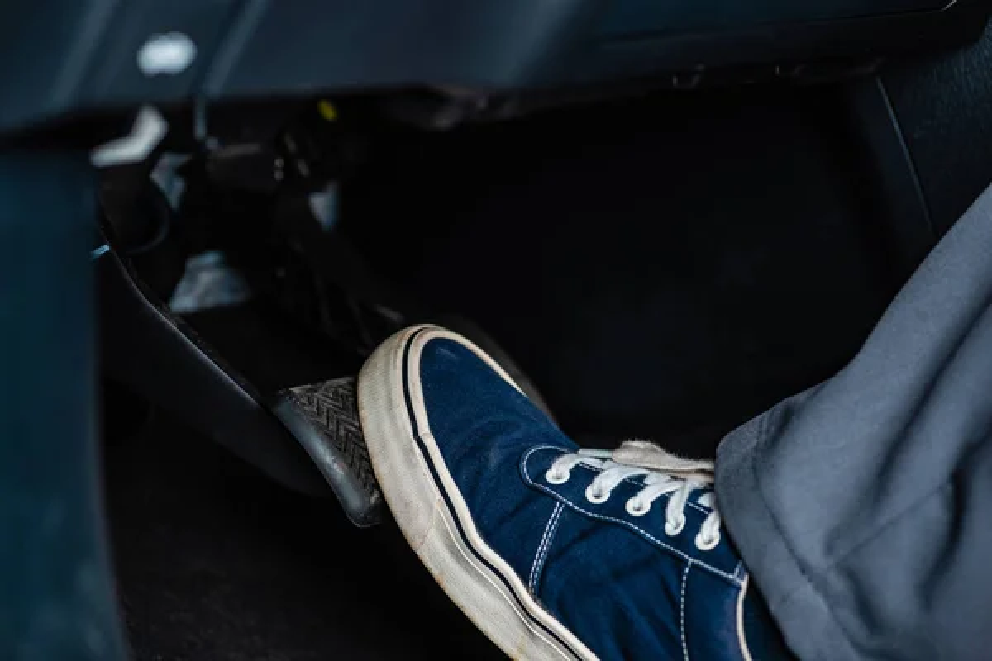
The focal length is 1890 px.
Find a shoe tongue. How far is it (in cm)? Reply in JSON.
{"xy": [662, 461], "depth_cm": 102.2}
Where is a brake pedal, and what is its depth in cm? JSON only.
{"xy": [334, 443], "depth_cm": 105.1}
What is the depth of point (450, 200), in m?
1.496
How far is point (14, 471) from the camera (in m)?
0.726
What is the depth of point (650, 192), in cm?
138.0
